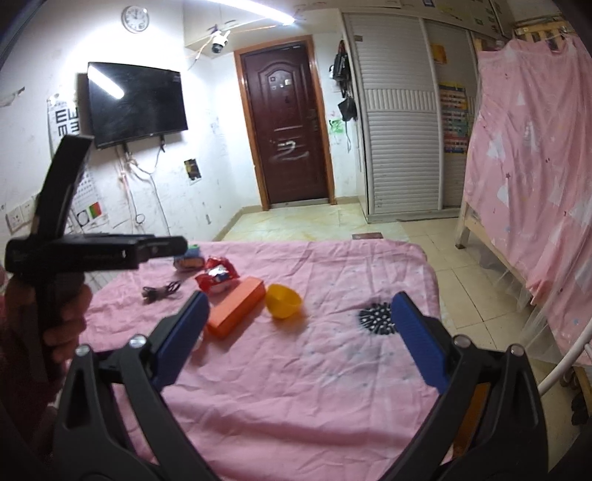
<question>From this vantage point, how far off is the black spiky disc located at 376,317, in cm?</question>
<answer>approximately 22.8 centimeters</answer>
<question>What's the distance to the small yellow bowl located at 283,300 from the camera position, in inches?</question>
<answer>approximately 9.8 inches</answer>
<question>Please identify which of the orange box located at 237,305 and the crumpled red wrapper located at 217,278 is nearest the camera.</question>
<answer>the orange box</answer>
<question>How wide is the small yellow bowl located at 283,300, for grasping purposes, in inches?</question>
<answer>approximately 1.6 inches</answer>
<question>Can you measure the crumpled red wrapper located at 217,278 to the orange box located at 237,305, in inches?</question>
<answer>approximately 2.7 inches</answer>
